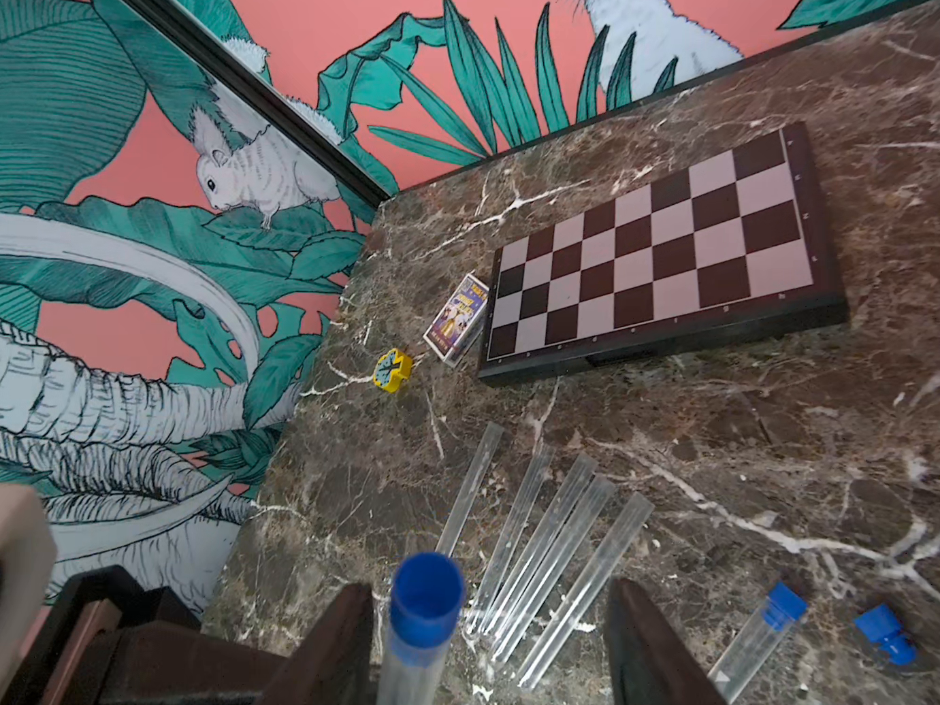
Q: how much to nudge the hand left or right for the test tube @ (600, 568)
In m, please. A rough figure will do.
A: Best guess: 0.08m to the right.
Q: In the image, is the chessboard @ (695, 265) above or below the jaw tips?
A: The chessboard @ (695, 265) appears above the jaw tips in the image.
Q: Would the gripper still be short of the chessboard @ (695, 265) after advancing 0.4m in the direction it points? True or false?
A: False
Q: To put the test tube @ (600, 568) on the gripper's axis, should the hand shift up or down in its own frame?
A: It's down in the gripper's frame.
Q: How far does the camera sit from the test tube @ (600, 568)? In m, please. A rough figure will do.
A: I'd say 0.32m.
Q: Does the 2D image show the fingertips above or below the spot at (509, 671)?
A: In the 2D image, the fingertips are above the spot at (509, 671).
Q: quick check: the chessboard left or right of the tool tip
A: Going by the photo, right.
